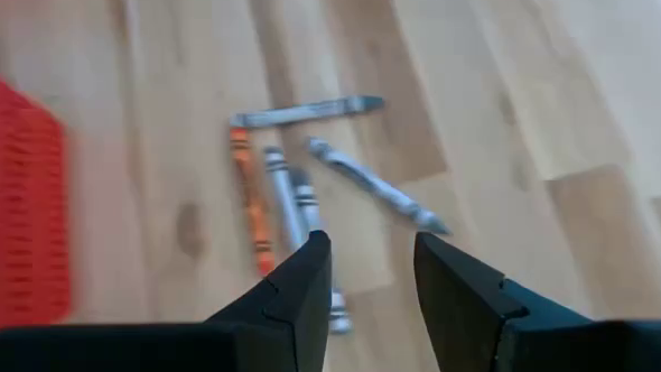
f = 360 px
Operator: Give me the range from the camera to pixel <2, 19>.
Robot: About 0.282 metres
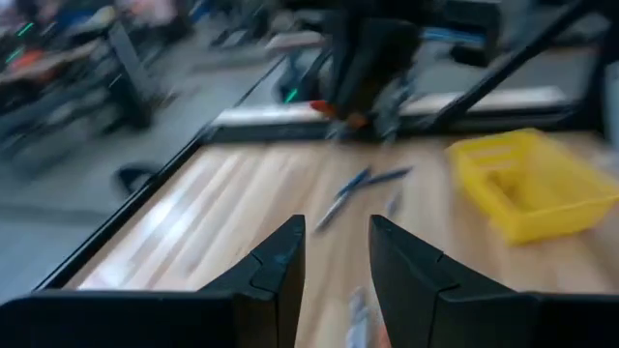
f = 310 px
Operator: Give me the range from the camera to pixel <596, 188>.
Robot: About 0.337 metres
